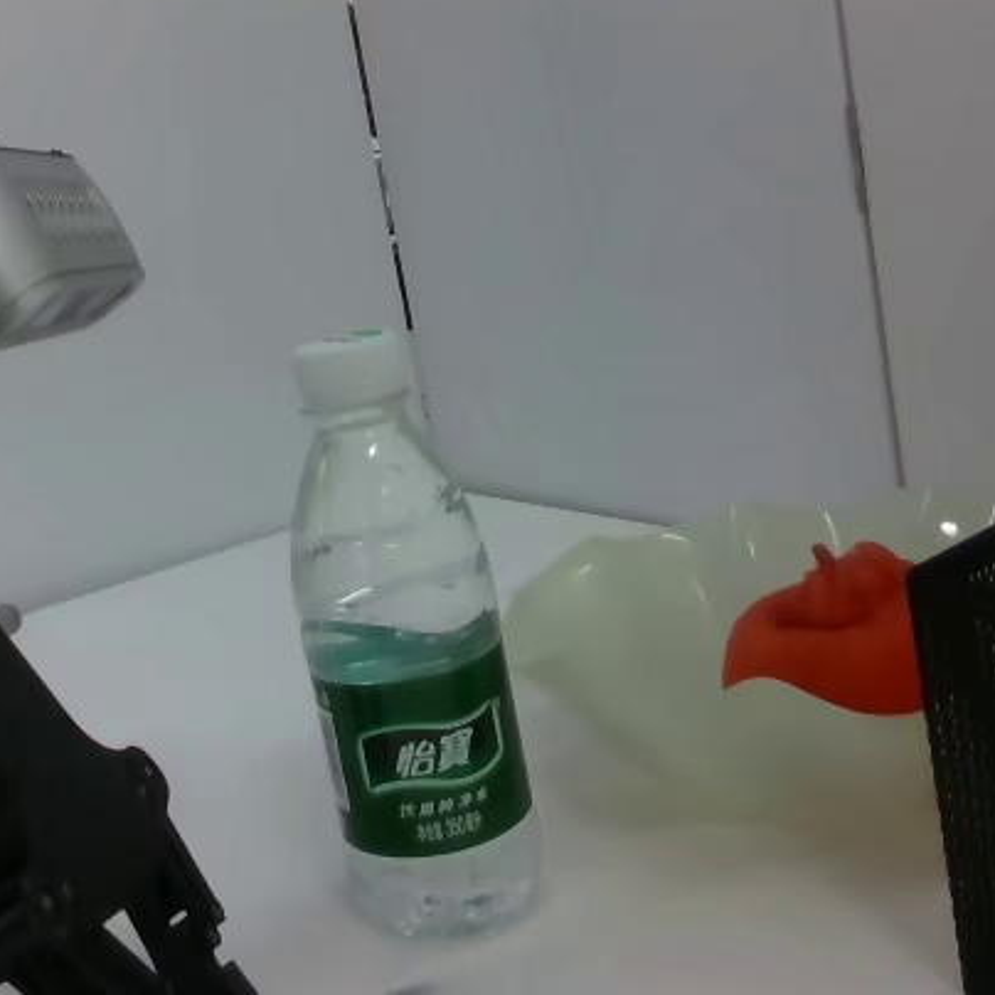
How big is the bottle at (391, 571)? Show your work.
True size ~ 17.8 cm
Edge pixels: (348, 335), (457, 934)
Apparent size = sqrt((457 - 348)**2 + (934 - 335)**2) = 609 px
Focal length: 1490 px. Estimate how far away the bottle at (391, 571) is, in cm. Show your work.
Distance from the camera = focal length * true size / apparent size = 1490 * 17.8 / 609 = 43.6 cm
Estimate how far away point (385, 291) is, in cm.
101.9
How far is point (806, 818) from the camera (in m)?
0.47
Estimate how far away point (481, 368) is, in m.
0.96
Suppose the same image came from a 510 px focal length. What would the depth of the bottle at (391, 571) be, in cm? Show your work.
Distance from the camera = focal length * true size / apparent size = 510 * 17.8 / 609 = 14.9 cm
